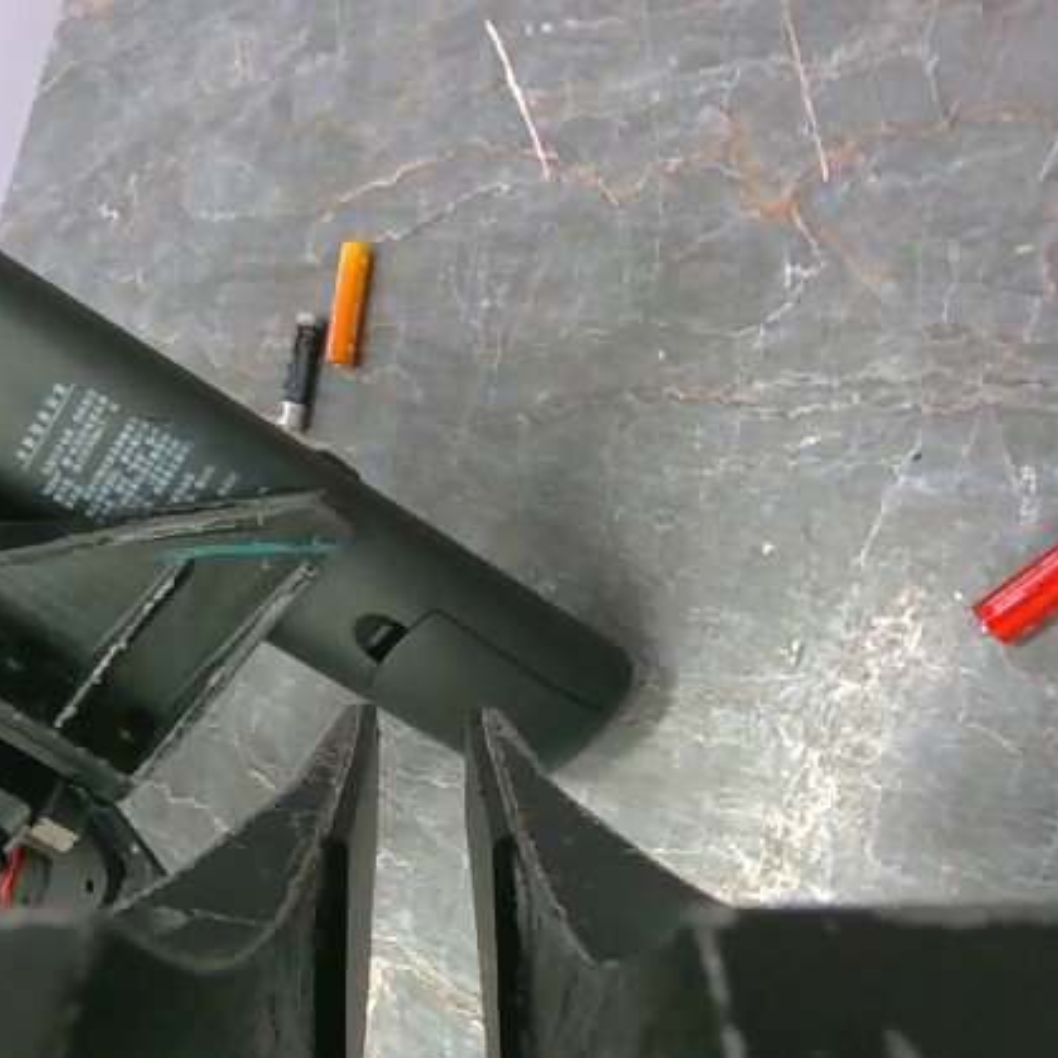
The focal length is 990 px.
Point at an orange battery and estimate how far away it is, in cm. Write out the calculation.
Location: (344, 339)
Edge pixels: (341, 365), (356, 240)
Span in pixels = √((356 − 341)² + (365 − 240)²) = 126 px
Real span ≈ 4.4 cm
Depth = focal length × real span / span in pixels = 990 × 4.4 / 126 = 34.6 cm
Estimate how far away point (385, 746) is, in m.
0.125
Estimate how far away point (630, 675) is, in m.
0.248
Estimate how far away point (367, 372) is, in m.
0.345
